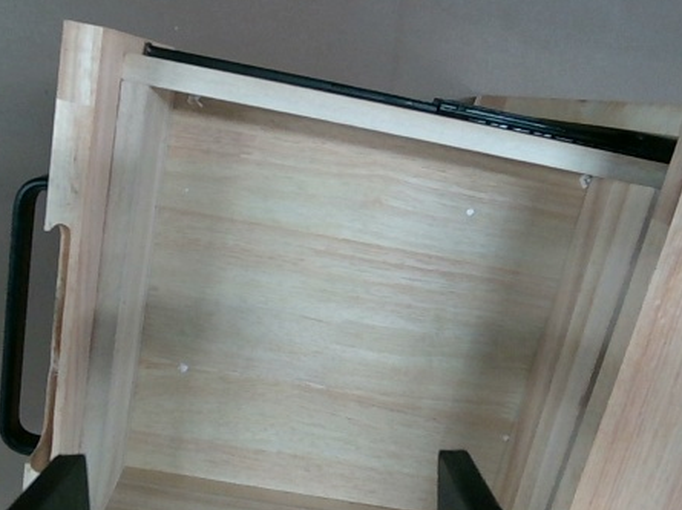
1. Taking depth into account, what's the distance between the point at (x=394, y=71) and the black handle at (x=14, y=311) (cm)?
Somewhere around 38.8 cm.
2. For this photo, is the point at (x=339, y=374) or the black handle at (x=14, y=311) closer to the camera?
The black handle at (x=14, y=311) sits closer.
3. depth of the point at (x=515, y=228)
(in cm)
I'd say 38.0 cm.
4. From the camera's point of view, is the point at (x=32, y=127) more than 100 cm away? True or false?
False.
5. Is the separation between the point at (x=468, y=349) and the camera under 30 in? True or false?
True.
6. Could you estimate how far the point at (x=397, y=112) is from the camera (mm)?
Roughly 290 mm.
